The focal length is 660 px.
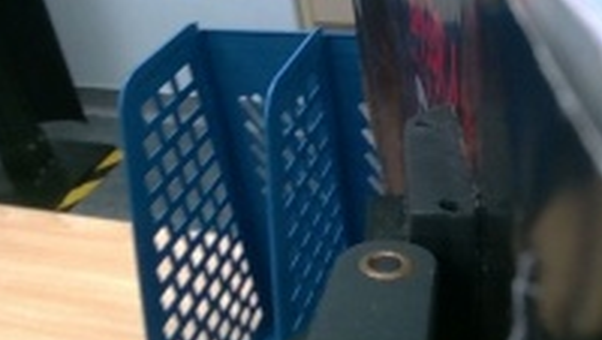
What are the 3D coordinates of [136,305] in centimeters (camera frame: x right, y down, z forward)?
(-13.9, 11.7, 61.5)

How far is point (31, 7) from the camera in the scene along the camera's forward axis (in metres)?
1.645

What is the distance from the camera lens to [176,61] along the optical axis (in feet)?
1.301

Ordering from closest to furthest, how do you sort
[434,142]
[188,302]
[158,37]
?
1. [434,142]
2. [188,302]
3. [158,37]

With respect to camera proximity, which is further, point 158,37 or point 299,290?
point 158,37

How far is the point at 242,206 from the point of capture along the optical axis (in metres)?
0.482

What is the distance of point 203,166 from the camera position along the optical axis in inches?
17.22

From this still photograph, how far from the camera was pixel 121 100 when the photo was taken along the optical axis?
35.7 centimetres

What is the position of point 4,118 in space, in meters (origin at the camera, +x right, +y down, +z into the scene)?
(-0.730, -0.135, 1.781)

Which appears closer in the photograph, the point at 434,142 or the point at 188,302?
the point at 434,142

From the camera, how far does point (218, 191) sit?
1.513 feet

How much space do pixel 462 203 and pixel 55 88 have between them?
71.98 inches

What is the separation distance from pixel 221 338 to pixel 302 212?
0.490 ft

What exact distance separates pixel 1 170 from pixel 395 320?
2.066 metres

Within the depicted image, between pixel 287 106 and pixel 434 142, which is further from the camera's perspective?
pixel 287 106

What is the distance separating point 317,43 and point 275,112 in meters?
0.065

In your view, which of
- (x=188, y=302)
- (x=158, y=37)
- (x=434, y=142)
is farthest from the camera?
(x=158, y=37)

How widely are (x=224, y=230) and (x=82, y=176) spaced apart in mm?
1512

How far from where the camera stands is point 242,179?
472 mm

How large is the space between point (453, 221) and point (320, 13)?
5.350ft

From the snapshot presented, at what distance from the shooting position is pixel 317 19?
1.680 metres

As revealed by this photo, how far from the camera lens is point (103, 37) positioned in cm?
195.8

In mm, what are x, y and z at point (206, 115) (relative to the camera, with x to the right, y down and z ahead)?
(-58, -35, 431)
